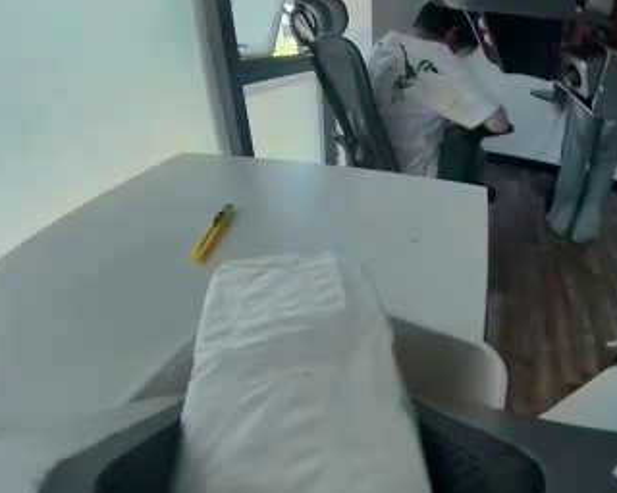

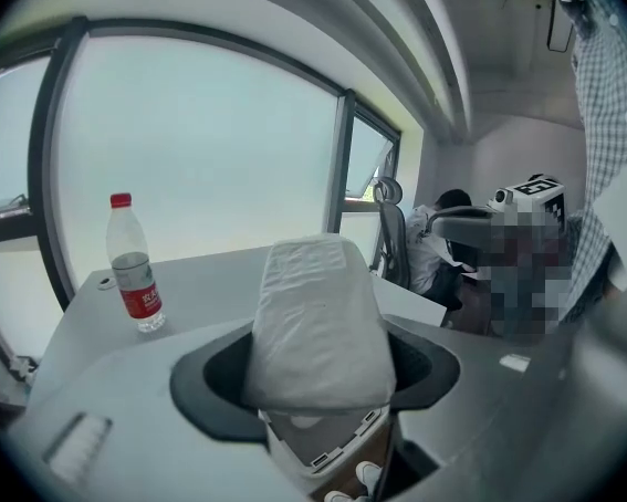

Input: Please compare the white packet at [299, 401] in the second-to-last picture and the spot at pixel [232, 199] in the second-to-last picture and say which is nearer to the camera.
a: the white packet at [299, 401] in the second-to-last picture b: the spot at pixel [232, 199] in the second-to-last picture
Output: a
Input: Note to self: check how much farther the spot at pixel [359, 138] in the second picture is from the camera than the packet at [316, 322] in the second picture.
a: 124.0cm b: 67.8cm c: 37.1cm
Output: a
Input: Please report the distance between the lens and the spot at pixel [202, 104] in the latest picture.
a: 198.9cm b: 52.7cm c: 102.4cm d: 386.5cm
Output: b
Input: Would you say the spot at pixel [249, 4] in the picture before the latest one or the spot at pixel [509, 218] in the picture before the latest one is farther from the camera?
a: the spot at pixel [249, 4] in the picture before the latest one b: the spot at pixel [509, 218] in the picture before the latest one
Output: b
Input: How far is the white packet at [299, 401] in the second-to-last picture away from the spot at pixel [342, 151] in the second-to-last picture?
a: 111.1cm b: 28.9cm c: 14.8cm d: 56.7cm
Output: a
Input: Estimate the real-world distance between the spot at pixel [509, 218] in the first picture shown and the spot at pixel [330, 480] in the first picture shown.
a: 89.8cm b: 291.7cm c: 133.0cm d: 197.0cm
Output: d
